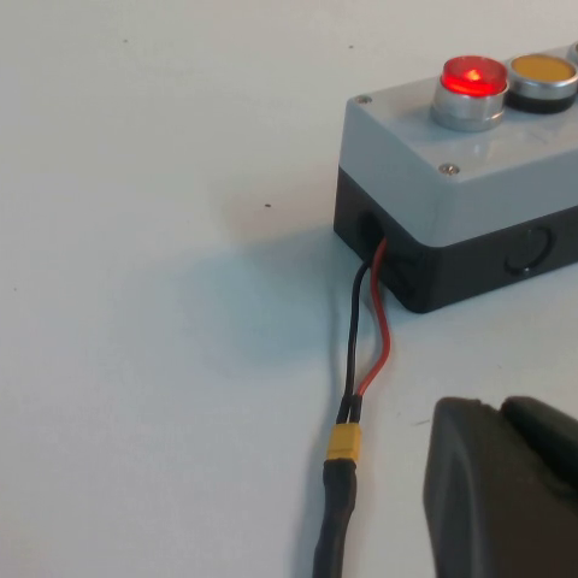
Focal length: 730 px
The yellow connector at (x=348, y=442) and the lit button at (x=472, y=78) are 142 mm apart.
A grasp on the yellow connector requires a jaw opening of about 10 mm.
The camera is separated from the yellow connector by 245 mm.
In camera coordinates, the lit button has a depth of 273 mm.
